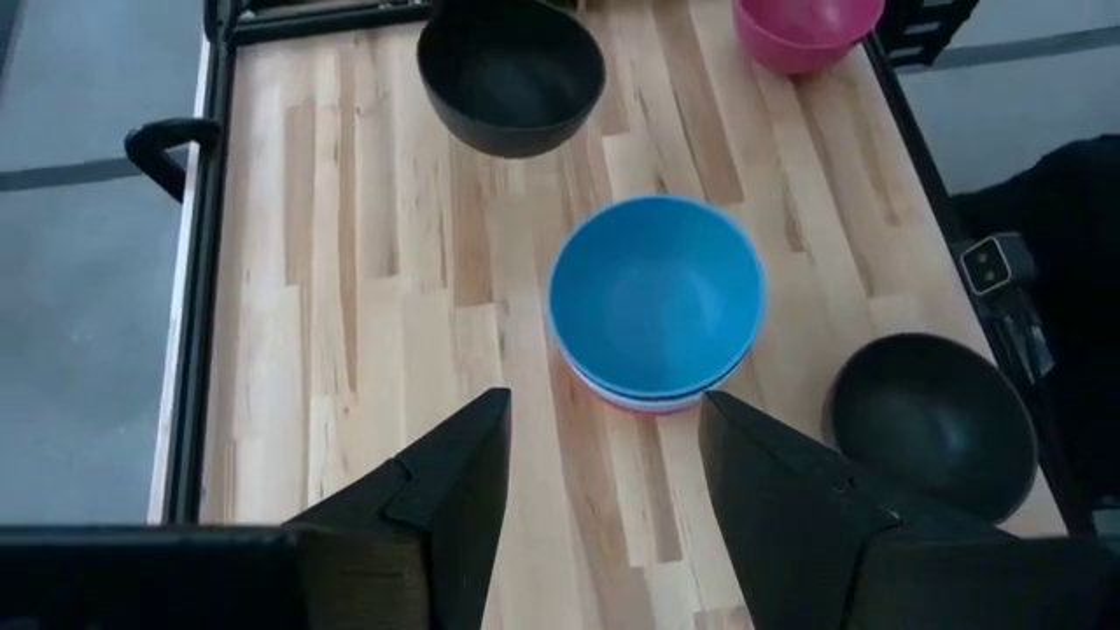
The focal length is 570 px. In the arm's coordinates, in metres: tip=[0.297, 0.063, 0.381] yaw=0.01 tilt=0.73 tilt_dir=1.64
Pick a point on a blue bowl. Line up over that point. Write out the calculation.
Blue bowl: pixel (655, 282)
Where the gripper would land: (603, 516)
Error right in the image ≈ 0.046 m
Error up in the image ≈ 0.170 m
Image right, in the arm's axes = (cos(yaw), sin(yaw)) = (cos(0.01), sin(0.01)) = (1.000, 0.010)
Image up, in the arm's axes = (-sin(yaw), cos(yaw)) = (-0.010, 1.000)
Move = error right × image right + error up × image up = 0.046 × (1.000, 0.010) + 0.170 × (-0.010, 1.000) = (0.044, 0.170) m
Target = tip + move = (0.297, 0.063) + (0.044, 0.170) = (0.341, 0.233) m
Length of the move = √(0.044² + 0.170²) = 0.176 m
Lined up before the move (within 0.02 m)? 0.176 ≥ 0.02, so no
